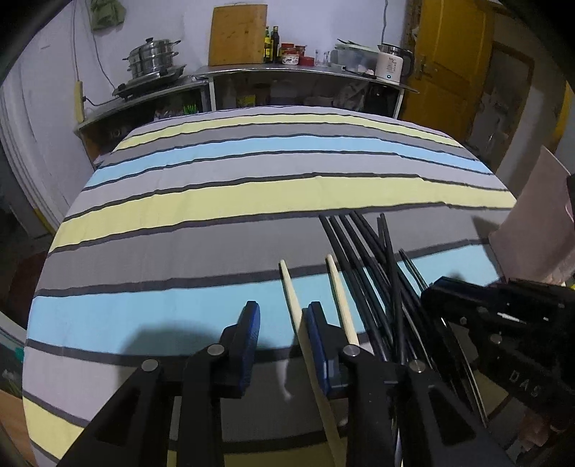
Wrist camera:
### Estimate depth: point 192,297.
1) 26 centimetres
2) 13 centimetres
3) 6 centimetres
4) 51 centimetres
2)

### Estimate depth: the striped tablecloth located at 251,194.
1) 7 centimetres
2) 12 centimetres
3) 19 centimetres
3)

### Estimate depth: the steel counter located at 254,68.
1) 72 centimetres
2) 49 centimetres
1)

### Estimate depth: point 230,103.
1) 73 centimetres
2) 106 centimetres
2)

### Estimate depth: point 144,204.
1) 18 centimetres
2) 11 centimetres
1)

